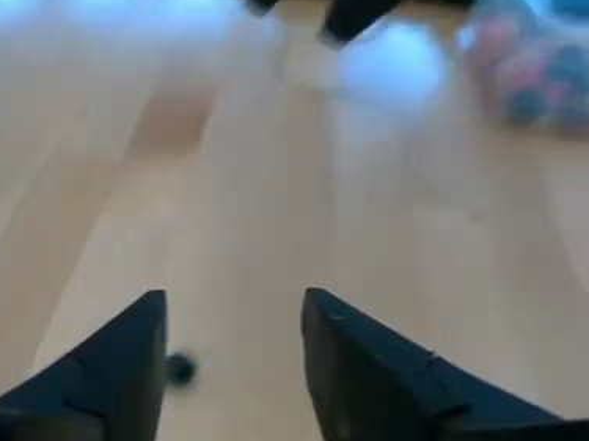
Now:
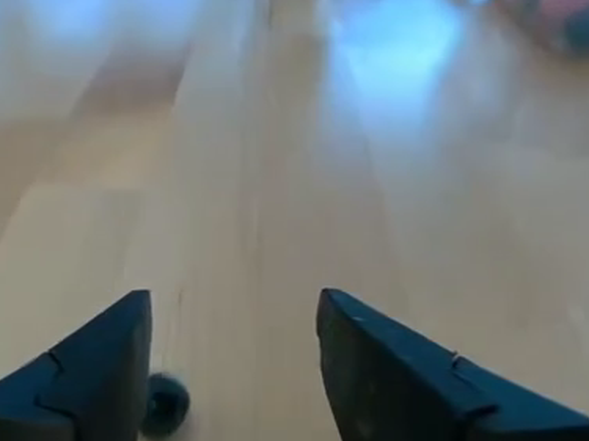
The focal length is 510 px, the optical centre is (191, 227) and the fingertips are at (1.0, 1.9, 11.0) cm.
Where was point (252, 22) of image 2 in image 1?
[265, 62]
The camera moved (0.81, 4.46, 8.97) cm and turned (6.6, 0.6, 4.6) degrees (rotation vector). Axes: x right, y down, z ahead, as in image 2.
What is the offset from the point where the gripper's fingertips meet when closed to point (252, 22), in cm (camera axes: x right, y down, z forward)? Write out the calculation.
Match in image 1: (265, 62)
Lens distortion: small
Corrected for the turn = (265, 62) rotated by (-6.6, -0.6, -4.6) degrees = (247, 120)
Parallax in y = 120 - 22 = 98 px
Pixels from centre = 120 - 227 = -107 px
Depth = (focal length * move down - pixels from centre * move ahead) / parallax = (510 * 4.46 - (-107) * 8.97) / 98 = (2274.6 - (-959.79)) / 98 = 3234.39 / 98 = 33.0 cm
Right of the camera = (x - centre x) * depth / focal length = (252 - 191) * 33.0 / 510 = 3.9 cm
Down from the camera = (y - centre y) * depth / focal length = (22 - 227) * 33.0 / 510 = -13.3 cm
From the fingertips = (right, down, depth) - fingertips = (3.9, -13.3, 33.0) - (1.0, 1.9, 11.0) = (2.9, -15.2, 22.0) cm
If I closed now, would that point be between the fingertips? no
